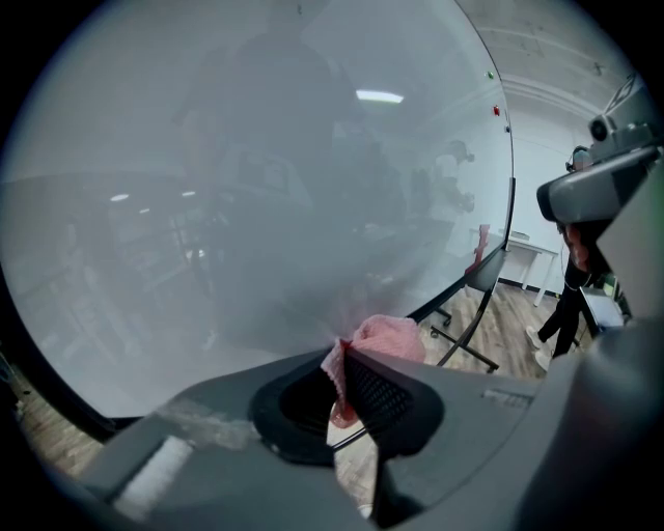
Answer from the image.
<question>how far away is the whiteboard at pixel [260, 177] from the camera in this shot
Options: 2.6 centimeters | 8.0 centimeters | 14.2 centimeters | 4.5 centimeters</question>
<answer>8.0 centimeters</answer>
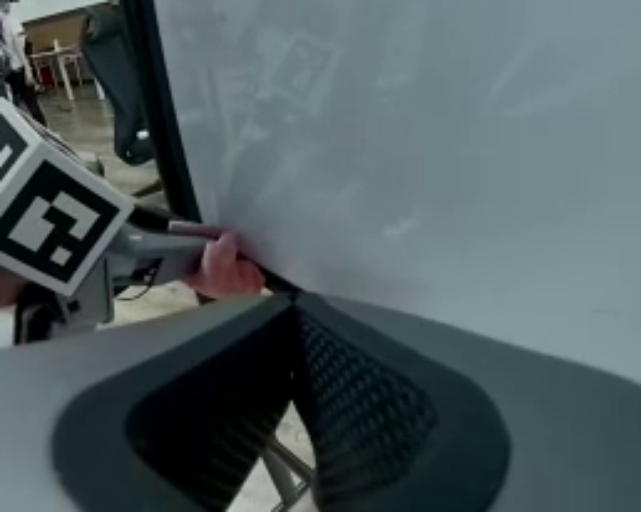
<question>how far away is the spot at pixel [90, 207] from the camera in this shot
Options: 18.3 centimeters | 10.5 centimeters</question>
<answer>18.3 centimeters</answer>
